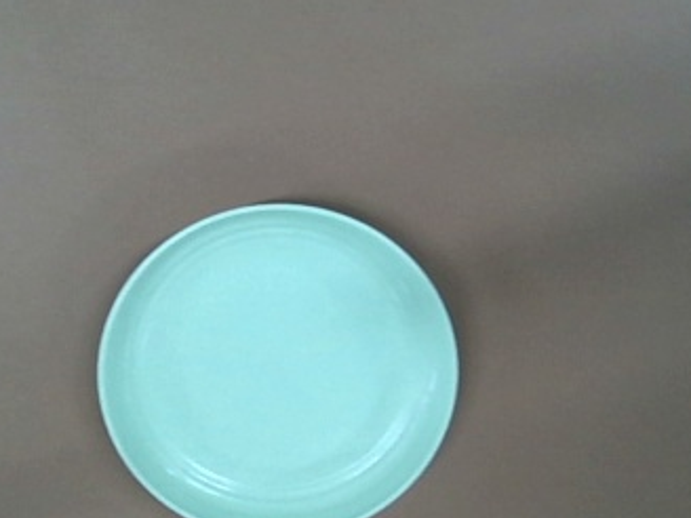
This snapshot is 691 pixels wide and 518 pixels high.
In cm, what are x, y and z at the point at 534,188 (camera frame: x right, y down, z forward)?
(10.3, -3.8, 46.0)

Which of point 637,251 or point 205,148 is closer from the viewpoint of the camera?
point 205,148

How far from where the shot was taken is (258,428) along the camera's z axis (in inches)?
18.65

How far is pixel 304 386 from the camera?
47.1cm

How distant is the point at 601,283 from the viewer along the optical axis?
0.476 m

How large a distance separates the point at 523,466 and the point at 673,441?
0.301 ft

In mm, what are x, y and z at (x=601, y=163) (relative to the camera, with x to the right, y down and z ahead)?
(139, -52, 460)

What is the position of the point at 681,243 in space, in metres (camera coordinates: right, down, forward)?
(0.189, -0.008, 0.474)

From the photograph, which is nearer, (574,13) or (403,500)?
(574,13)

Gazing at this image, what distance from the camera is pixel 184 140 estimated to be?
437 millimetres

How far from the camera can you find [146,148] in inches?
17.18

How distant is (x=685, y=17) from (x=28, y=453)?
0.441m

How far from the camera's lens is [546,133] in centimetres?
45.4

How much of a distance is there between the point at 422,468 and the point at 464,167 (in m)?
0.171

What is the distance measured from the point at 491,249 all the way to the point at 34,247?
0.255 m

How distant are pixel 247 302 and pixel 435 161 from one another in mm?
129

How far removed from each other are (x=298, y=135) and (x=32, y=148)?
14.3 centimetres

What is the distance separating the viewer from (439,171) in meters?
0.453

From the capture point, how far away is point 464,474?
0.496 metres

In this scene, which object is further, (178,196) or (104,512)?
(104,512)

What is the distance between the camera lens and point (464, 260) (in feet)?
1.528
